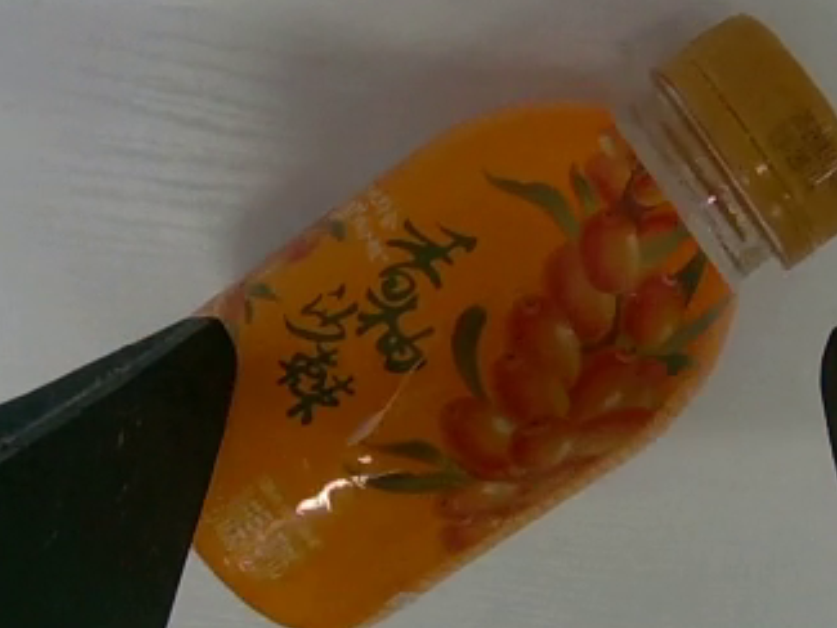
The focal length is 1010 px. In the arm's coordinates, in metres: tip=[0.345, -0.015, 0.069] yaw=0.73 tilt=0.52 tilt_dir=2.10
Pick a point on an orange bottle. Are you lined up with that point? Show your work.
Orange bottle: at (485, 379)
Going straight down, the gripper lands at: (526, 341)
Error right in the image: about -0.006 m
Error up in the image: about -0.001 m
Image right, in the arm's axes = (cos(yaw), sin(yaw)) = (cos(0.73), sin(0.73)) = (0.745, 0.667)
Image up, in the arm's axes = (-sin(yaw), cos(yaw)) = (-0.667, 0.745)
Move = error right * image right + error up * image up = -0.006 * (0.745, 0.667) + (-0.001) * (-0.667, 0.745) = (-0.004, -0.005) m
Target = tip + move = (0.345, -0.015) + (-0.004, -0.005) = (0.341, -0.020) m
Distance to move = sqrt((-0.004)^2 + (-0.005)^2) = 0.006 m
Lined up (within 0.02 m)? 0.006 < 0.02, so yes
